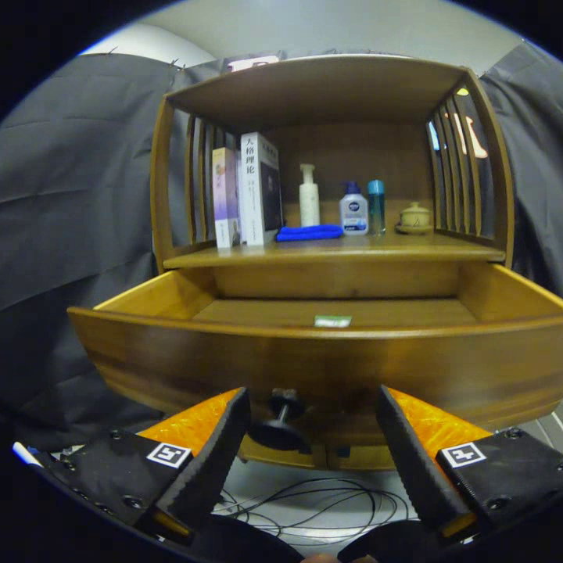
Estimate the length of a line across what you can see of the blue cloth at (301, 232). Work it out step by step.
Actual size ≈ 13.5 cm
Opposite edges: (276, 234), (343, 230)
Size in pixels = √((343 − 276)² + (234 − 230)²) = 67 px
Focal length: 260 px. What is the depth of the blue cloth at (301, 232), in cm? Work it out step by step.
Distance from the camera = focal length × actual size ÷ size in pixels = 260 × 13.5 ÷ 67 = 52.4 cm
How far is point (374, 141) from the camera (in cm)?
56.0
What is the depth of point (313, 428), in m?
0.16
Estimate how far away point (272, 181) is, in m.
0.53
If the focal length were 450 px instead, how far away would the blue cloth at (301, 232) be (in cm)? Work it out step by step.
Distance from the camera = focal length × actual size ÷ size in pixels = 450 × 13.5 ÷ 67 = 90.7 cm
